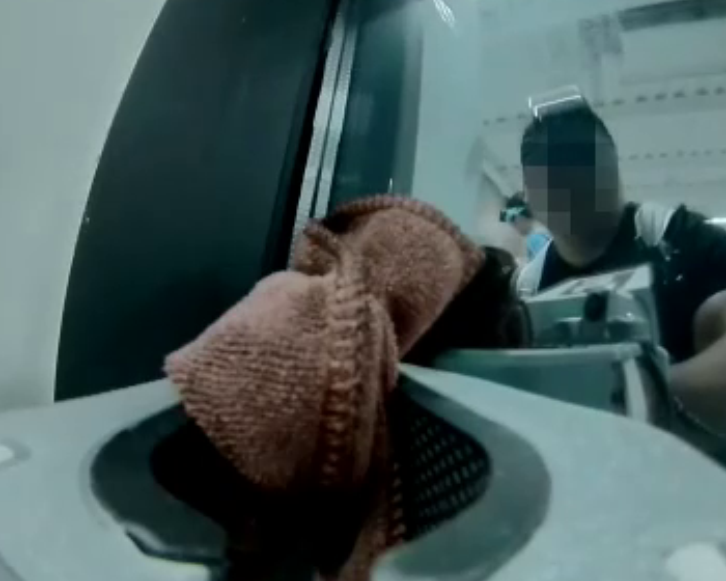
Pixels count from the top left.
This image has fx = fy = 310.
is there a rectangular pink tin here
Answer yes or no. no
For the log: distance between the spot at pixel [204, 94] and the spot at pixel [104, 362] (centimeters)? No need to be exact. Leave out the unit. 13
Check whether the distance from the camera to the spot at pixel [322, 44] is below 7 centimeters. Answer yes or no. no
